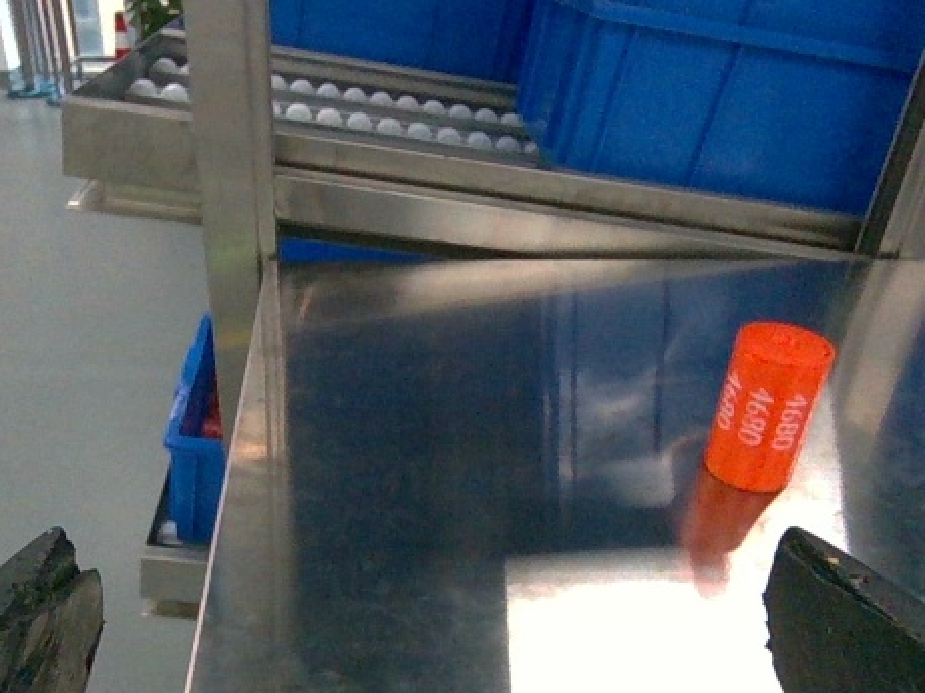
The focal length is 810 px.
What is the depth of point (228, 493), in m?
0.45
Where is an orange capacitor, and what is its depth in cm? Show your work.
Pixel: (779, 364)
Opposite edges: (739, 486), (792, 326)
Size in the image = √((792 - 739)² + (486 - 326)²) = 169 px
Actual size ≈ 9.2 cm
Depth = focal length · actual size / size in the image = 810 · 9.2 / 169 = 44.1 cm
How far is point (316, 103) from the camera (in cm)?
101.6
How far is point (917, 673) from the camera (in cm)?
7.6
